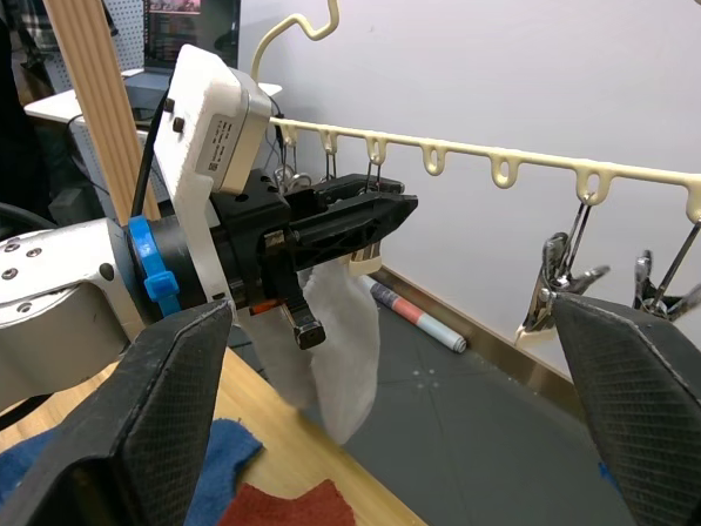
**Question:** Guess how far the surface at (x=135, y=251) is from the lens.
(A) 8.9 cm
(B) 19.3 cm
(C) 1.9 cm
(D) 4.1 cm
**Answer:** B

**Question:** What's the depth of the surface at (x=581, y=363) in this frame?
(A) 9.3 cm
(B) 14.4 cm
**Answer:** A

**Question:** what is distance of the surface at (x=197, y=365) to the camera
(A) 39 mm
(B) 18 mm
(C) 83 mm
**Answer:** C

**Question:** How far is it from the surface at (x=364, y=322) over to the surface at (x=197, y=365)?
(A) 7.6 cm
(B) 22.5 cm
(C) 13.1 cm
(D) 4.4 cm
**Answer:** B

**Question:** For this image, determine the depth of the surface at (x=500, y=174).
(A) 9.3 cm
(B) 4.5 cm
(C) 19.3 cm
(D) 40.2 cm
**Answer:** C

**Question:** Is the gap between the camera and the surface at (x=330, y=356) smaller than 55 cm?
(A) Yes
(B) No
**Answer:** A

